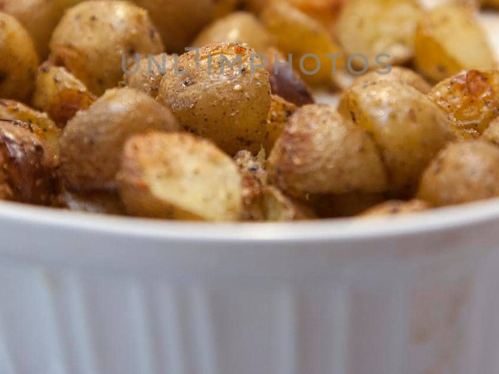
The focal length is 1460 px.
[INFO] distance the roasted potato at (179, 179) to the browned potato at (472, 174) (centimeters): 7.4
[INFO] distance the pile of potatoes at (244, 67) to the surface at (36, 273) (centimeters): 9.6
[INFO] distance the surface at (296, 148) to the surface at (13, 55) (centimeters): 11.1
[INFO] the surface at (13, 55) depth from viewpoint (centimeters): 45.1
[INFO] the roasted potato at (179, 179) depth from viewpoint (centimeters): 37.3
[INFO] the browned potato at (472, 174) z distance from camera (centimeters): 36.7
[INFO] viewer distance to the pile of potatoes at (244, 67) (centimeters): 41.5
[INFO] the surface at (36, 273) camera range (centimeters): 35.0
